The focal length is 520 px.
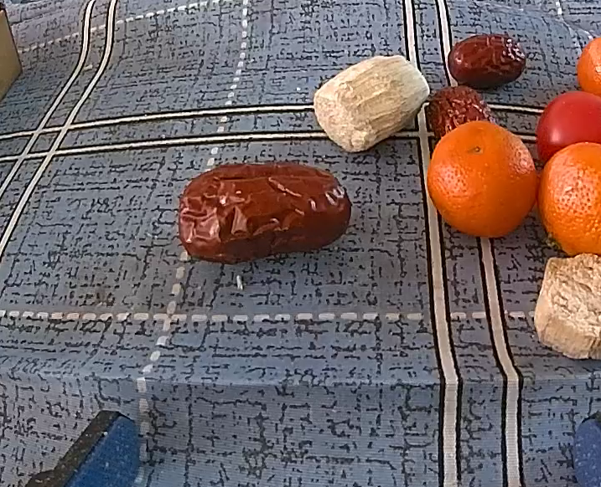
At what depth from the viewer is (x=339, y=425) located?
0.113 meters

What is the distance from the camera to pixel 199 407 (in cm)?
11.8

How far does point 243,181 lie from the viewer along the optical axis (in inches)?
5.09

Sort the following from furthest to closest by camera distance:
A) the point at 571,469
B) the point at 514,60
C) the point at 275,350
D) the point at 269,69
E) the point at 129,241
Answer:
the point at 269,69, the point at 514,60, the point at 129,241, the point at 275,350, the point at 571,469

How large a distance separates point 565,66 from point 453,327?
0.141 m

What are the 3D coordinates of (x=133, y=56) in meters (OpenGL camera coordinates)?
(-0.080, 0.088, -0.225)

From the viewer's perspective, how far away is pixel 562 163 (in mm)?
121

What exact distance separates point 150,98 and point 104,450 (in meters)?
0.149

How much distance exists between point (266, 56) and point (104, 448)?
170mm

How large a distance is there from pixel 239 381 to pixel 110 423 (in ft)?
0.112

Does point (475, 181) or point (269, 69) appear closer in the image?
point (475, 181)

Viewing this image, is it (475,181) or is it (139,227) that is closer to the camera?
(475,181)

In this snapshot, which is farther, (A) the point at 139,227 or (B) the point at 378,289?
(A) the point at 139,227

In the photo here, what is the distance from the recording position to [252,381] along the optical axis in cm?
12.1

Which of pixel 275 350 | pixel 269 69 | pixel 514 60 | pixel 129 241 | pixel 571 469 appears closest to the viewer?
pixel 571 469

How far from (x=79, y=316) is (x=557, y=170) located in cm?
13.7

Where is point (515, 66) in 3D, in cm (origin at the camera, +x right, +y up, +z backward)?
(8.1, 6.9, -17.8)

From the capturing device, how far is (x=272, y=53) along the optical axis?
21.1 centimetres

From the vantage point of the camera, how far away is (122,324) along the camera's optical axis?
135 millimetres

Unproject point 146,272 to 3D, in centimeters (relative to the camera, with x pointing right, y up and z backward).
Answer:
(-4.5, -0.8, -14.6)

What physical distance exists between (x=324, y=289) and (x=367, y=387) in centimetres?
3.1

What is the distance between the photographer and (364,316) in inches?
5.13

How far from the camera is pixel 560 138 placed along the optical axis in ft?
0.465
